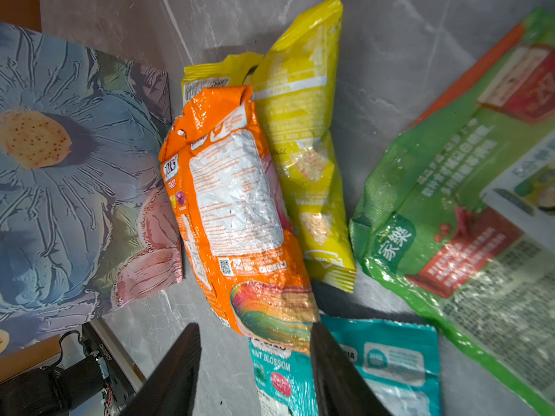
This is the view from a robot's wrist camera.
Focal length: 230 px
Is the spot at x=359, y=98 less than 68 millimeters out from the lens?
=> No.
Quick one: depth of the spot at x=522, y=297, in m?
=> I'd estimate 0.114 meters.
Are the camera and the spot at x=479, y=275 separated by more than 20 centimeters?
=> No.
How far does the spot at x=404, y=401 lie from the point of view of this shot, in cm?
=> 12.6 centimeters or so.
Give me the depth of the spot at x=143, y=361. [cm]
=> It's roughly 34.1 centimeters from the lens.
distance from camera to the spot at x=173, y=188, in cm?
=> Looks like 18.2 centimeters.
